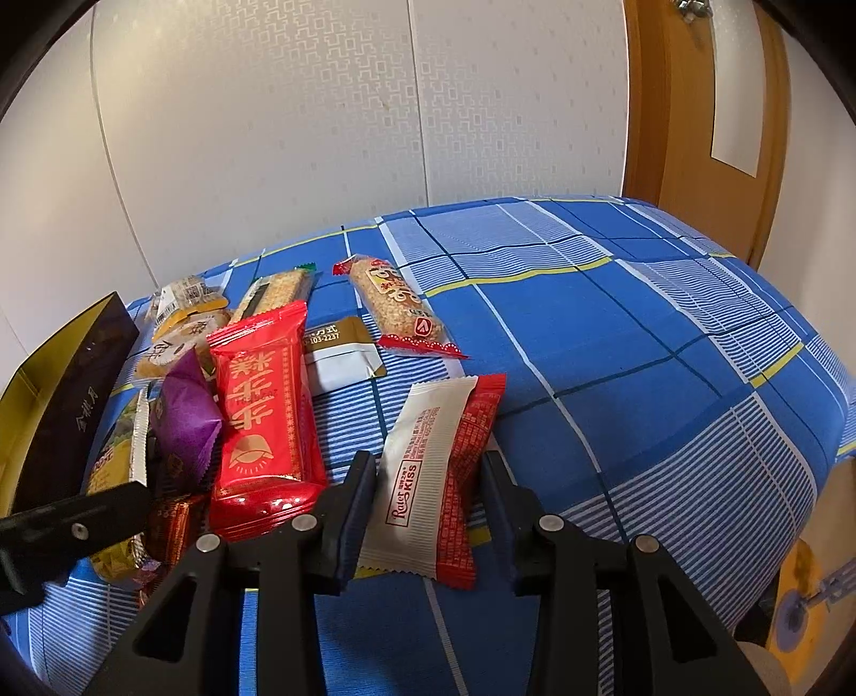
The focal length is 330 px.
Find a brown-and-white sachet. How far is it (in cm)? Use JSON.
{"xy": [336, 353], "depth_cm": 16.9}
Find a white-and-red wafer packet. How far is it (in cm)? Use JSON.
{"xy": [428, 482], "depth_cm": 11.1}
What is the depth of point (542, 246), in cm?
26.7
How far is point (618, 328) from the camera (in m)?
0.182
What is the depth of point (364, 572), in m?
0.104
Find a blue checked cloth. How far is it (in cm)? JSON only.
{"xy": [614, 348], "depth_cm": 17.0}
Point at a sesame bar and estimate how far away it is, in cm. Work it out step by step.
Position in the image: (396, 305)
Edges: (378, 329), (418, 296)
Size in the image = √((418 − 378)² + (329 − 296)²) = 52 px
Actual size ≈ 2.9 cm
Distance from the camera = focal length × actual size / size in the image = 330 × 2.9 / 52 = 18.4 cm
